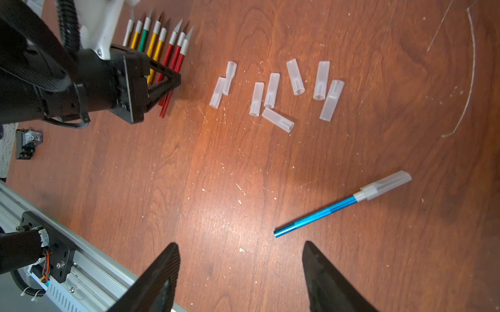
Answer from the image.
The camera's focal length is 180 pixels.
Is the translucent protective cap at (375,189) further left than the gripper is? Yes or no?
no

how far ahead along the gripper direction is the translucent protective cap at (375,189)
~7.8 cm

